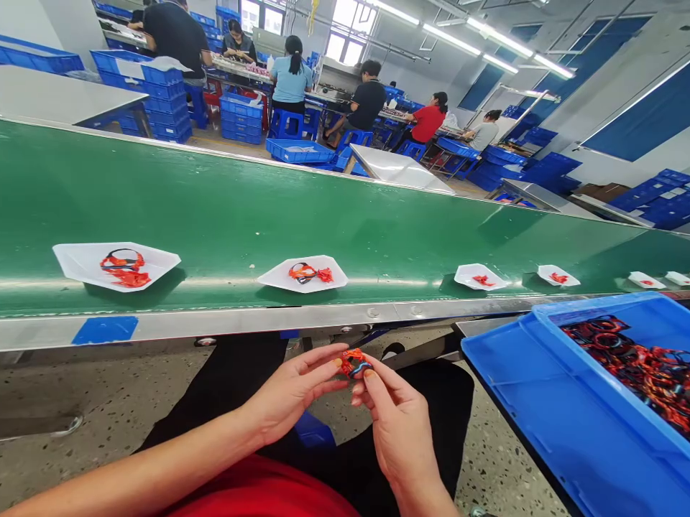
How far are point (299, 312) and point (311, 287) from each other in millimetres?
55

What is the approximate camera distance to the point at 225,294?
0.303m

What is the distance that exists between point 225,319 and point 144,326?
0.272 feet

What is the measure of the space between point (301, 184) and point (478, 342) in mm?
635

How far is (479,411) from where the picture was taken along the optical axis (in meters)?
0.410

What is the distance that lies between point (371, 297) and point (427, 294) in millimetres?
121

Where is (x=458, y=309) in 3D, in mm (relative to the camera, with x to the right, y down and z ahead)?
(203, 122, 415)

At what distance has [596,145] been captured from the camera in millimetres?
6245

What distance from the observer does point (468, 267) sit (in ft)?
1.669

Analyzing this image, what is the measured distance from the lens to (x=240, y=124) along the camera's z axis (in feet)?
7.891

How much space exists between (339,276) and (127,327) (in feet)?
0.890

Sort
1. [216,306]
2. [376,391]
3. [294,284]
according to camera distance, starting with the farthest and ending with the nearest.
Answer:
[294,284] → [216,306] → [376,391]

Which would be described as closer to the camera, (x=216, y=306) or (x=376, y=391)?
(x=376, y=391)

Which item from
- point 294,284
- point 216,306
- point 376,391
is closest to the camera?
point 376,391

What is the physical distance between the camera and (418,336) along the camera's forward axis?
4.075 ft

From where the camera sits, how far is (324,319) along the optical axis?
0.324 meters

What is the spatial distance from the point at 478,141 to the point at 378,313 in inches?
186.02

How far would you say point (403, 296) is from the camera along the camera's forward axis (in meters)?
0.394

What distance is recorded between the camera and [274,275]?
1.067ft

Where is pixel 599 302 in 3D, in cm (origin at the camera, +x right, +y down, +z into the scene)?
(36.1, 8.3, 33.8)

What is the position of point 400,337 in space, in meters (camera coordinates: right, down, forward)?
(0.278, 0.538, 1.156)
